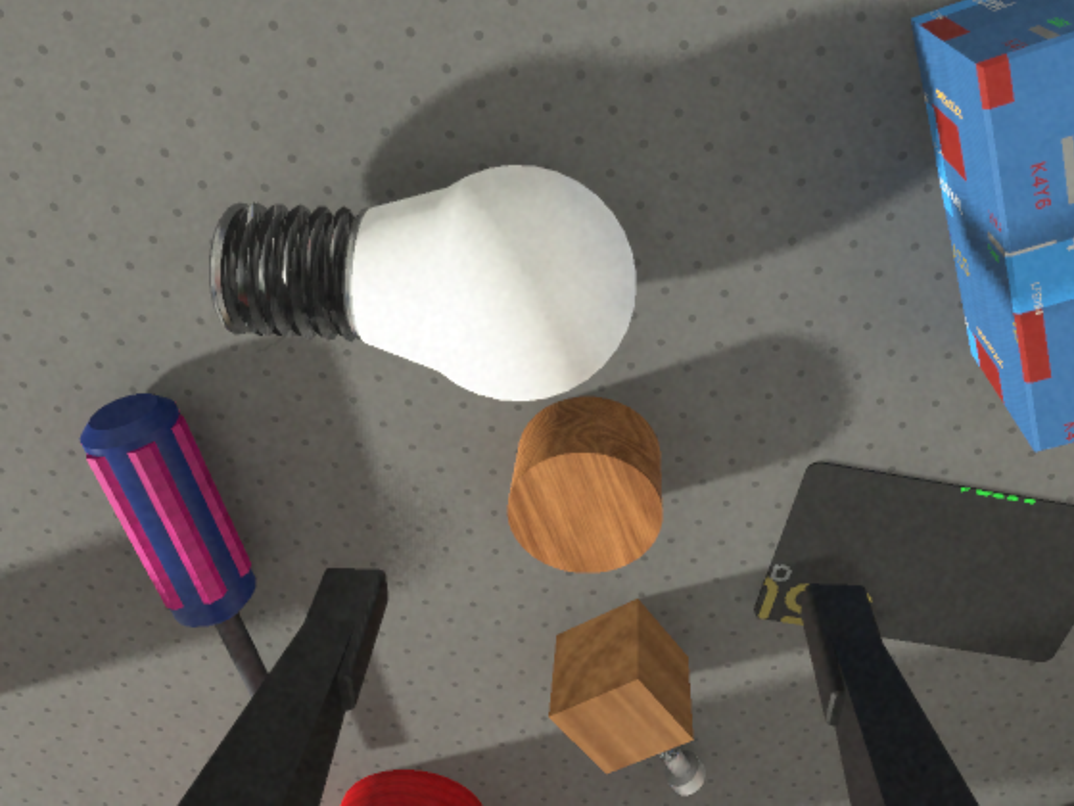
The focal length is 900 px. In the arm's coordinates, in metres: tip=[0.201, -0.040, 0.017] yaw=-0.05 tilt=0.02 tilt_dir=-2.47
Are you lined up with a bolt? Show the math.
Bolt: at (683, 770)
Going straight down, the gripper lands at: (606, 383)
Gap right in the picture ≈ 0.027 m
Gap up in the picture ≈ -0.129 m
Picture right, in the arm's axes = (cos(yaw), sin(yaw)) = (cos(-0.05), sin(-0.05)) = (0.999, -0.050)
Picture up, in the arm's axes = (-sin(yaw), cos(yaw)) = (0.050, 0.999)
Move = gap right × picture right + gap up × picture up = 0.027 × (0.999, -0.050) + (-0.129) × (0.050, 0.999) = (0.021, -0.130) m
Target = tip + move = (0.201, -0.040) + (0.021, -0.130) = (0.222, -0.170) m
Length of the move = √(0.021² + (-0.130)²) = 0.132 m
Lined up (within 0.02 m)? 0.132 ≥ 0.02, so no
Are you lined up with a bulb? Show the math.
Bulb: at (442, 279)
Going straight down, the gripper lands at: (606, 383)
Gap right in the picture ≈ -0.028 m
Gap up in the picture ≈ 0.045 m
Picture right, in the arm's axes = (cos(yaw), sin(yaw)) = (cos(-0.05), sin(-0.05)) = (0.999, -0.050)
Picture up, in the arm's axes = (-sin(yaw), cos(yaw)) = (0.050, 0.999)
Move = gap right × picture right + gap up × picture up = -0.028 × (0.999, -0.050) + 0.045 × (0.050, 0.999) = (-0.026, 0.046) m
Target = tip + move = (0.201, -0.040) + (-0.026, 0.046) = (0.175, 0.006) m
Length of the move = √((-0.026)² + 0.046²) = 0.053 m
Lined up (within 0.02 m)? 0.053 ≥ 0.02, so no
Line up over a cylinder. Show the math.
Cylinder: at (587, 486)
Going straight down, the gripper lands at: (606, 383)
Gap right in the picture ≈ -0.003 m
Gap up in the picture ≈ -0.013 m
Picture right, in the arm's axes = (cos(yaw), sin(yaw)) = (cos(-0.05), sin(-0.05)) = (0.999, -0.050)
Picture up, in the arm's axes = (-sin(yaw), cos(yaw)) = (0.050, 0.999)
Move = gap right × picture right + gap up × picture up = -0.003 × (0.999, -0.050) + (-0.013) × (0.050, 0.999) = (-0.004, -0.013) m
Target = tip + move = (0.201, -0.040) + (-0.004, -0.013) = (0.197, -0.053) m
Length of the move = √((-0.004)² + (-0.013)²) = 0.014 m
Already lined up (within 0.02 m)? 0.014 < 0.02, so yes
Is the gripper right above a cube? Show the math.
Cube: at (622, 687)
Going straight down, the gripper lands at: (606, 383)
Gap right in the picture ≈ 0.007 m
Gap up in the picture ≈ -0.072 m
Picture right, in the arm's axes = (cos(yaw), sin(yaw)) = (cos(-0.05), sin(-0.05)) = (0.999, -0.050)
Picture up, in the arm's axes = (-sin(yaw), cos(yaw)) = (0.050, 0.999)
Move = gap right × picture right + gap up × picture up = 0.007 × (0.999, -0.050) + (-0.072) × (0.050, 0.999) = (0.003, -0.072) m
Target = tip + move = (0.201, -0.040) + (0.003, -0.072) = (0.204, -0.112) m
Length of the move = √(0.003² + (-0.072)²) = 0.072 m
Lined up (within 0.02 m)? 0.072 ≥ 0.02, so no
